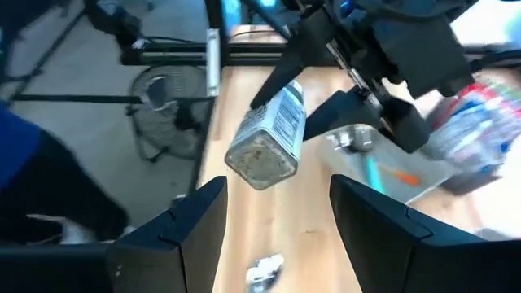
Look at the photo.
The jar: how wide?
[A] 2.1 in [B] 1.2 in
=> A
